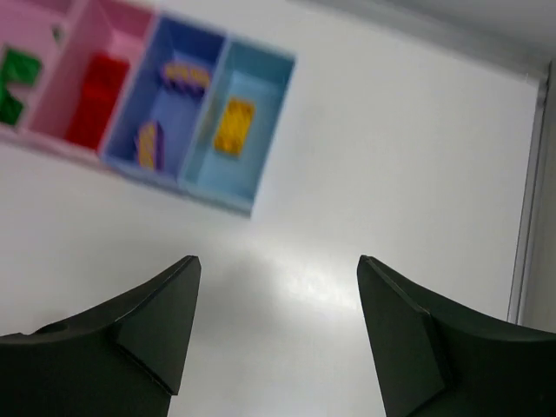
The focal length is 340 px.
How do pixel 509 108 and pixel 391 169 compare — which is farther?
pixel 509 108

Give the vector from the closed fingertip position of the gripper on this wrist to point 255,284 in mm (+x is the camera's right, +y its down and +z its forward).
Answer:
(-29, 58, 230)

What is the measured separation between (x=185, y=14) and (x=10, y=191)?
0.289 metres

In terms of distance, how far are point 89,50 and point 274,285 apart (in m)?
0.324

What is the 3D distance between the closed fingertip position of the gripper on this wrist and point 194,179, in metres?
0.247

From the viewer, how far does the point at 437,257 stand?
41.1 cm

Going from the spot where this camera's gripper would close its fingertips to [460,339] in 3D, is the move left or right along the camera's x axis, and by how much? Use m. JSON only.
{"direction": "right", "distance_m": 0.036}

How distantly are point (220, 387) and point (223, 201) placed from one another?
195mm

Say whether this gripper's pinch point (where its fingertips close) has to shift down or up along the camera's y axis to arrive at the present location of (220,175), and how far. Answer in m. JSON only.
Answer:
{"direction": "up", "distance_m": 0.064}

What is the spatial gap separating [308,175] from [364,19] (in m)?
0.231

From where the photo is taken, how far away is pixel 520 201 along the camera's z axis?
0.438 meters

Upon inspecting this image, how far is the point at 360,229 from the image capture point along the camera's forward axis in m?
0.405

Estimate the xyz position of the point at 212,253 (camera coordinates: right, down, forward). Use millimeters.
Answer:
(-80, 45, 379)

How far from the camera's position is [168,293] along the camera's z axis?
10.7 centimetres

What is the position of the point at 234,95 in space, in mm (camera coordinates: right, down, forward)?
(-60, -140, 407)

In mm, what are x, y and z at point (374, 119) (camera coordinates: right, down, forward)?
(114, -118, 431)

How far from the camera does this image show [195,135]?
326 millimetres

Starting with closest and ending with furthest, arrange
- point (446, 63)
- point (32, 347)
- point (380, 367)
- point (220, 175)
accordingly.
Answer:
point (32, 347) → point (380, 367) → point (220, 175) → point (446, 63)

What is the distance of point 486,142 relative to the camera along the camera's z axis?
1.461 feet

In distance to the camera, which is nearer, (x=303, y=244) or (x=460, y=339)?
(x=460, y=339)

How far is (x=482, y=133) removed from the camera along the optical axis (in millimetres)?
447

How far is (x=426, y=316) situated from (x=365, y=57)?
434 mm

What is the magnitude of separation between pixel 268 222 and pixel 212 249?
0.069 m

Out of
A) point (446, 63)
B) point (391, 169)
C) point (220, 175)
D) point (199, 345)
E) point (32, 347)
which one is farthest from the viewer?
point (446, 63)

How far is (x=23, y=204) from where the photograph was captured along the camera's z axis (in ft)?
1.190

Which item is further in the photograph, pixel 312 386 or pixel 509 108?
pixel 509 108

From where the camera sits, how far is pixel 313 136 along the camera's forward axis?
0.416 meters
